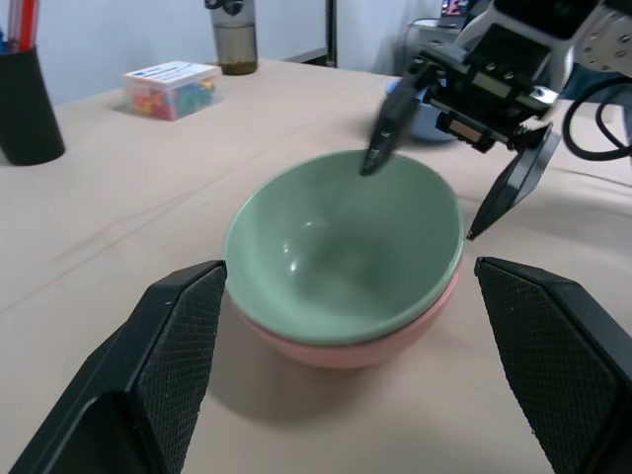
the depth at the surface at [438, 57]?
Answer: 8 inches from the camera.
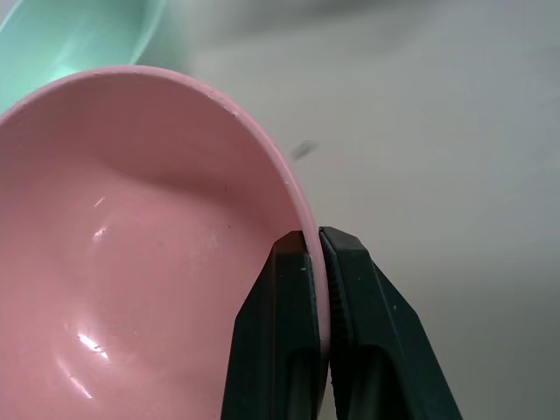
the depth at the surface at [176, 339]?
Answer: 5 inches from the camera.
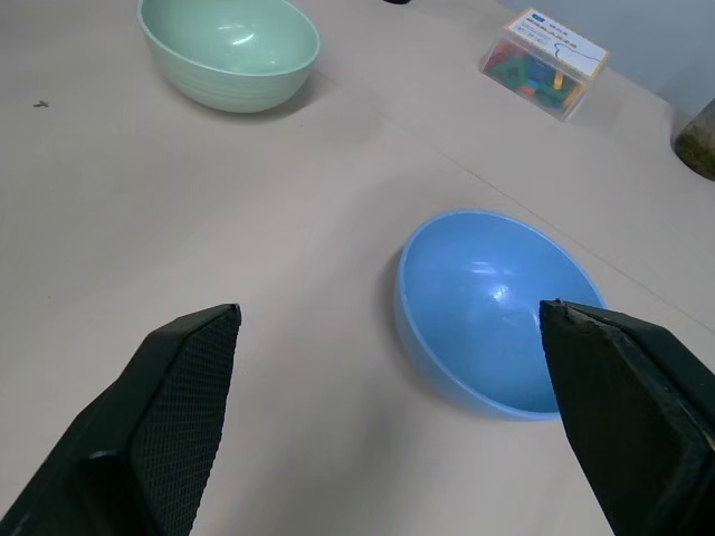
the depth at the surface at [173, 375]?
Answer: 3 inches from the camera.
